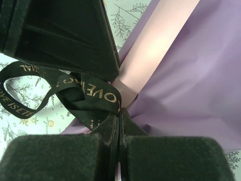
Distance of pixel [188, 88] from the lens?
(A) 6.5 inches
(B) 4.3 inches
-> A
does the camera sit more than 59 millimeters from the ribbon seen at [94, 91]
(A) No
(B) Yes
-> B
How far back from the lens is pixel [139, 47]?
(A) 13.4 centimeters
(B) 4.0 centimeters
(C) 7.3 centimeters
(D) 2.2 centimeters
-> A
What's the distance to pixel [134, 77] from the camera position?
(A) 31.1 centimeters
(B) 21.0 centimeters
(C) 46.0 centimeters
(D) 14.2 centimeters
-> D
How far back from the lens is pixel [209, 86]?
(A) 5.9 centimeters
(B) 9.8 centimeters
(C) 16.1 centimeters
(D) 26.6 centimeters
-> C
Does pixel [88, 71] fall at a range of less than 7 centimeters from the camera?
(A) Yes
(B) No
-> B
